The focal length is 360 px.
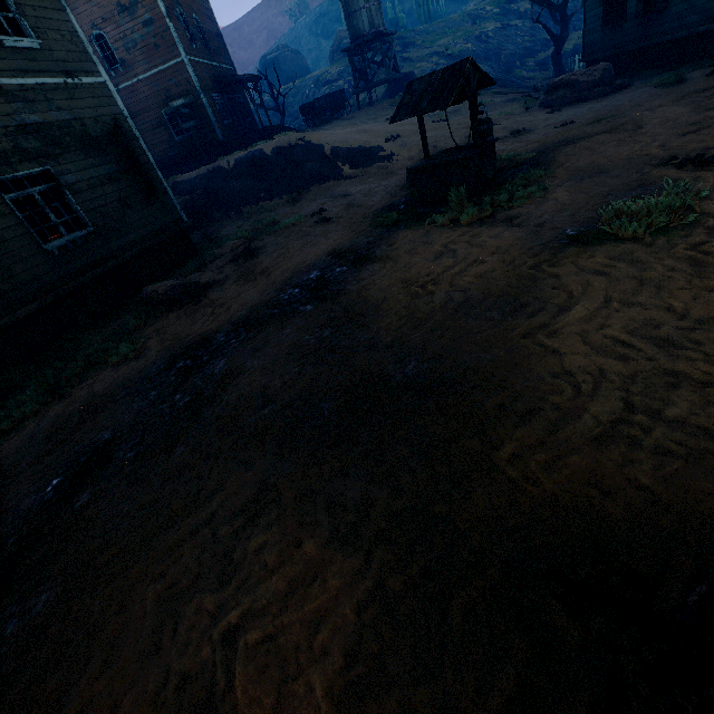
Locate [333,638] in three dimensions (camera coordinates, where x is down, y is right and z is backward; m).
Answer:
(1.46, -0.12, -1.85)

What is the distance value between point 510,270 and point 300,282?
373 cm

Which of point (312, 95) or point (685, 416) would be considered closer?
point (685, 416)

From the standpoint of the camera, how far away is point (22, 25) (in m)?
8.23

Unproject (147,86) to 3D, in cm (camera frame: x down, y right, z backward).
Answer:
(-1523, -1177, -2009)

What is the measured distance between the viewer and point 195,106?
20.5 metres

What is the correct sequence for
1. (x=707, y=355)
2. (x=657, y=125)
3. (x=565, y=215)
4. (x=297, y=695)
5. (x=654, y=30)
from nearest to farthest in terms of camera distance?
1. (x=297, y=695)
2. (x=707, y=355)
3. (x=565, y=215)
4. (x=657, y=125)
5. (x=654, y=30)

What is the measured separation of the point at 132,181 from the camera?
34.1 feet

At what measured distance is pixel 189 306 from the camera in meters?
7.62

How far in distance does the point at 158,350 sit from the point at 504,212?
20.9ft

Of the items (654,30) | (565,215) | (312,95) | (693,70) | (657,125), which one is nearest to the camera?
(565,215)

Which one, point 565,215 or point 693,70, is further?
point 693,70

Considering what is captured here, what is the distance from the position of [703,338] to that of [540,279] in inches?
64.3

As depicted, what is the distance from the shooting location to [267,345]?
4.98 meters

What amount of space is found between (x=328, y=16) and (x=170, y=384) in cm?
8223

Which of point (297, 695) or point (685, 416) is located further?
point (685, 416)

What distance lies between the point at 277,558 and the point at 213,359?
3.43 m

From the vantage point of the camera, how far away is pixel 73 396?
5.61 m

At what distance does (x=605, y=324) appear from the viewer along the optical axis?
3.07 metres

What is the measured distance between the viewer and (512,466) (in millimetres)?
2262

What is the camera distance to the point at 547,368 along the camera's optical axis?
112 inches

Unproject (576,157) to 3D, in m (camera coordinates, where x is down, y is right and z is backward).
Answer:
(-4.11, 4.53, -7.38)

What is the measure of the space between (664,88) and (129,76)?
2489cm
